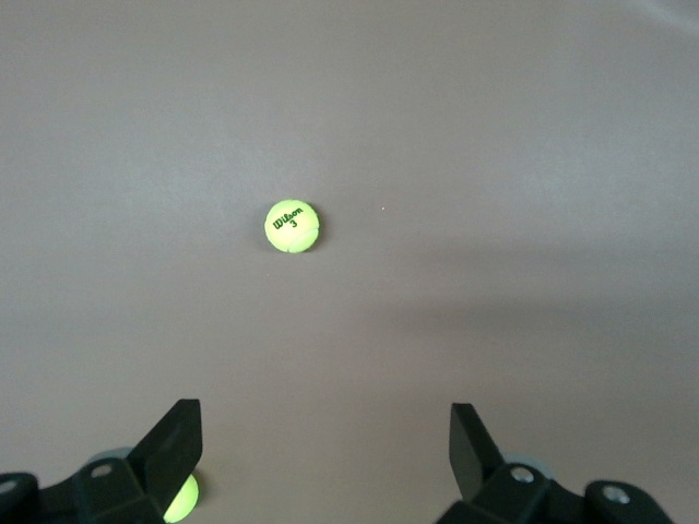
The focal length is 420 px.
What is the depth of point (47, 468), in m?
0.62
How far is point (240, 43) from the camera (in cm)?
54.9
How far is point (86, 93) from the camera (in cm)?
55.5
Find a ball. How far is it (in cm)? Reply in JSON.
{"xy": [291, 226], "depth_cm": 51.9}
